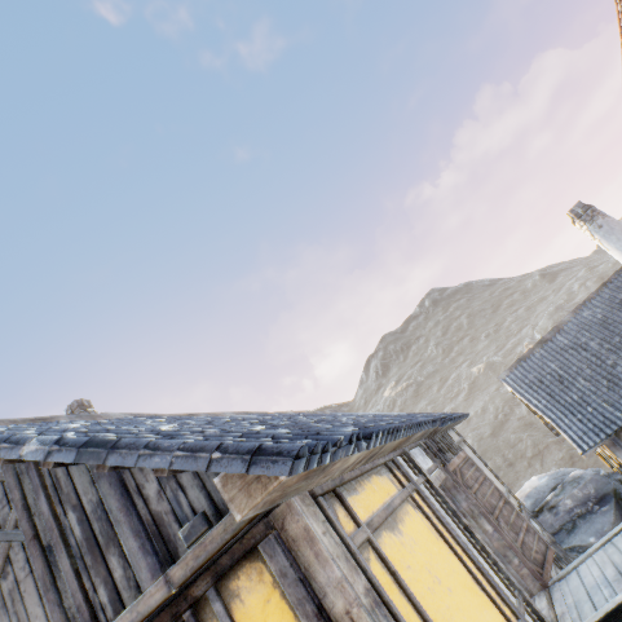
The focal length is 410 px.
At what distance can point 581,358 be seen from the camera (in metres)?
12.7

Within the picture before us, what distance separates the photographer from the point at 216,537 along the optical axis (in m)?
2.78

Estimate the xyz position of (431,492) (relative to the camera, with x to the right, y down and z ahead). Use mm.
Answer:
(1681, 2492, 5648)

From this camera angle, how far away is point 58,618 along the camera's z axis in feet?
10.4

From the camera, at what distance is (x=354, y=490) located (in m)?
3.87

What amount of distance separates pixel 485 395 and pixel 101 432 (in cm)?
6507

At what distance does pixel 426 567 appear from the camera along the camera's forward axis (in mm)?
3780

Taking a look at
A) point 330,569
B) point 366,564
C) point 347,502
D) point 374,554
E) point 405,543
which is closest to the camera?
point 330,569

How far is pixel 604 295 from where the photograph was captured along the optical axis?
13432 millimetres

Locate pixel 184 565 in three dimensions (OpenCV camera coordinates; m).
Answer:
(-0.83, 1.69, 2.83)

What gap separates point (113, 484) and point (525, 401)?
13.2 metres

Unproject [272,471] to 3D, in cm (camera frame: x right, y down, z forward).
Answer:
(-18, 78, 204)

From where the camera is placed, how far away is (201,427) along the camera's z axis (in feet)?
13.5

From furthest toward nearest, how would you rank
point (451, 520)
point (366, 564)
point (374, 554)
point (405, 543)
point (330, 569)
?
point (451, 520), point (405, 543), point (374, 554), point (366, 564), point (330, 569)

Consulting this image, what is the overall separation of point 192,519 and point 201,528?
0.44 ft

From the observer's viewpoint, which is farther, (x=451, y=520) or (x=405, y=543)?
(x=451, y=520)

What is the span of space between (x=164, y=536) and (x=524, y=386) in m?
13.4

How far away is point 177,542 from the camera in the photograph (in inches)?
116

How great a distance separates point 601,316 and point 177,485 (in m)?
14.5

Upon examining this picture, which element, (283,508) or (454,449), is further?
(454,449)

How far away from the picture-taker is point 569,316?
45.5 ft

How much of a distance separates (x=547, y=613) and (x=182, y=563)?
544 cm
